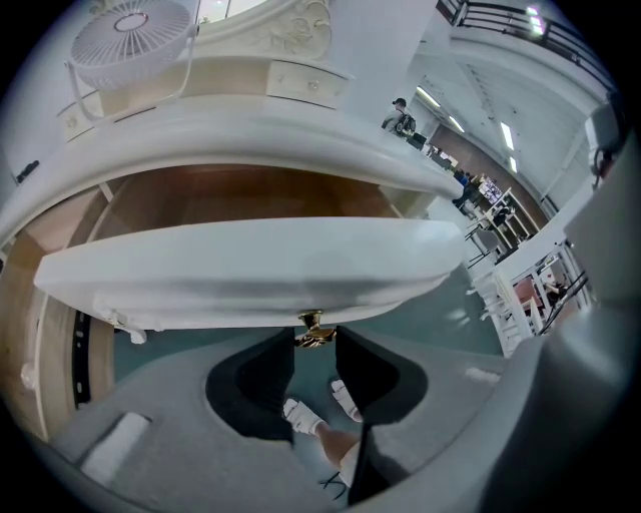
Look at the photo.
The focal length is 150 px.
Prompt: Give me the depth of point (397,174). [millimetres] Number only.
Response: 111

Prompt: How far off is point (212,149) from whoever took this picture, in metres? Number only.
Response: 0.069

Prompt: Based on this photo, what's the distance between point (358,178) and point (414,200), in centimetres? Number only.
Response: 15.5

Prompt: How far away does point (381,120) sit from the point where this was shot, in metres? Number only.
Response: 0.450

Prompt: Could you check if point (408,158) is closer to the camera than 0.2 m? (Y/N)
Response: Y.

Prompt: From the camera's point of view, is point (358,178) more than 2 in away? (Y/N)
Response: Y.

